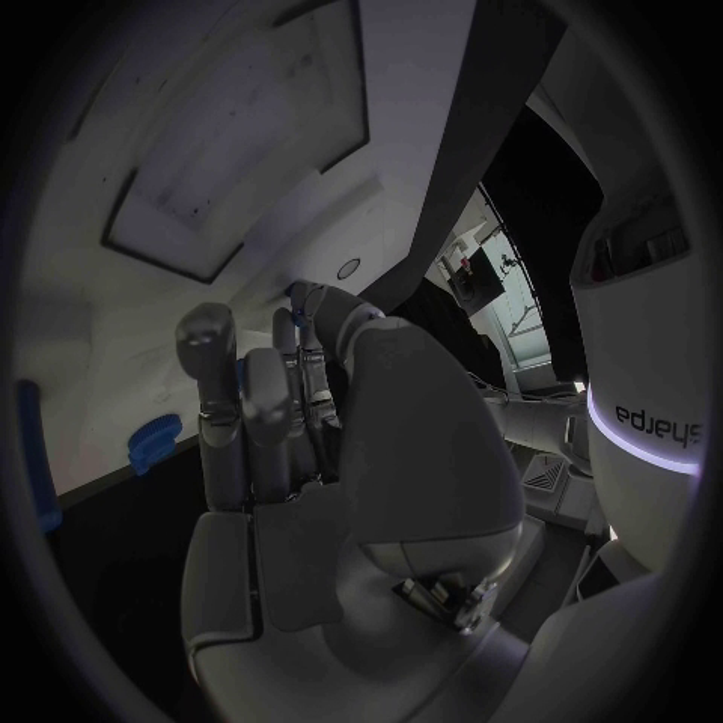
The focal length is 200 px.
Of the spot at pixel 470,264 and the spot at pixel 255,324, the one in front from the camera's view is the spot at pixel 255,324.
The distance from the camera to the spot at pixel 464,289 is 1.475 m.
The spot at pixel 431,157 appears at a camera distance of 0.096 m.
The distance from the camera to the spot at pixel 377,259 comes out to 0.186 m.
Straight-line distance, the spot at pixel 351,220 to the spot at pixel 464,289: 1.678 m.
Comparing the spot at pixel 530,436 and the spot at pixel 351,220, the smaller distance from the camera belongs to the spot at pixel 351,220.
